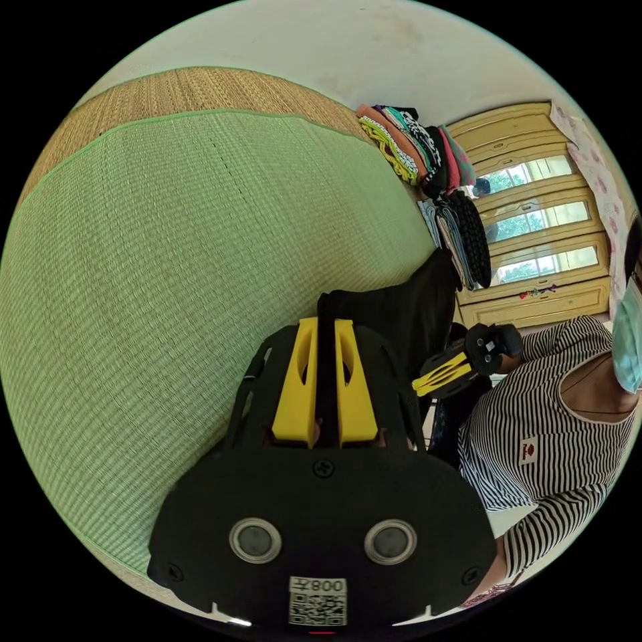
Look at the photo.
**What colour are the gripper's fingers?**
Yellow.

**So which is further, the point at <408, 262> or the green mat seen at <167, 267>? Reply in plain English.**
Of the point at <408, 262> and the green mat seen at <167, 267>, the one with the larger depth is the point at <408, 262>.

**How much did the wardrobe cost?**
The photo can't tell.

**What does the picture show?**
A fisheye view of a bedroom shows a gripper holding black fabric over a woven mat, with piles of folded clothes, a wooden wardrobe and a person in a striped top holding a second gripper.

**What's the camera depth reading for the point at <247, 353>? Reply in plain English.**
The range from the camera to the point at <247, 353> is 19.2 cm.

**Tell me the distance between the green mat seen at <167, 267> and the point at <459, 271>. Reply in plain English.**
The green mat seen at <167, 267> and the point at <459, 271> sit about 103.9 cm from each other.

